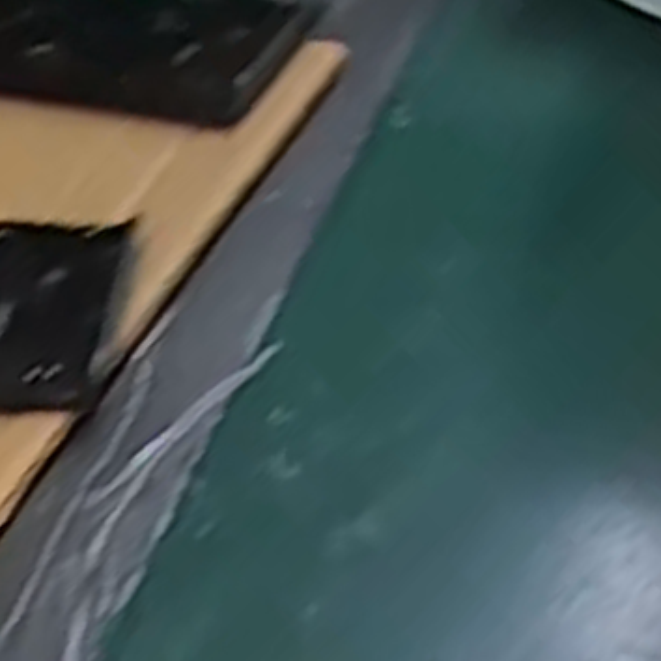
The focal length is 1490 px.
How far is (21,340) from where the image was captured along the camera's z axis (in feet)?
1.463

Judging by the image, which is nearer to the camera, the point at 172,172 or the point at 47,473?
the point at 47,473

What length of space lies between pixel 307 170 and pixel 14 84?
12.3cm

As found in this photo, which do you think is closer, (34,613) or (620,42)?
(34,613)

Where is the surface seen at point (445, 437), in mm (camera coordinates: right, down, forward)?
(34, 32, 437)

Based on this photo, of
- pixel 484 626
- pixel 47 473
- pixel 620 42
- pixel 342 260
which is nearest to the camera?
pixel 484 626

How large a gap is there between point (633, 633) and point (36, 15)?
13.79 inches

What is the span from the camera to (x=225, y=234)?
0.509 meters

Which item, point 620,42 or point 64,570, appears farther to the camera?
point 620,42

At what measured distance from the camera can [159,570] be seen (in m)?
0.403

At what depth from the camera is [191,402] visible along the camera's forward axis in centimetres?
44.9

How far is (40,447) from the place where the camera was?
423 millimetres

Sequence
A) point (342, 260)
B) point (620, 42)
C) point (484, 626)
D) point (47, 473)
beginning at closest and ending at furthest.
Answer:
point (484, 626), point (47, 473), point (342, 260), point (620, 42)

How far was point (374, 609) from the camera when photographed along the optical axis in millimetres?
391

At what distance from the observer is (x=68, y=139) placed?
0.543 metres

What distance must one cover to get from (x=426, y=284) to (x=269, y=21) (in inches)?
5.63

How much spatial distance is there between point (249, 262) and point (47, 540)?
0.408 ft

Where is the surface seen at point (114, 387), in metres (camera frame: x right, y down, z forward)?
(-0.064, 0.017, 0.452)

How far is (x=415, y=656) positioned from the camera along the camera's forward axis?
382mm

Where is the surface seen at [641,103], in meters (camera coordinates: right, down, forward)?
(0.119, -0.087, 0.569)

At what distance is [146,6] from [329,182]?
12.1cm

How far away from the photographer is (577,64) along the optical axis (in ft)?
1.906

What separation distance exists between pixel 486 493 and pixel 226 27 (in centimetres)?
24.0
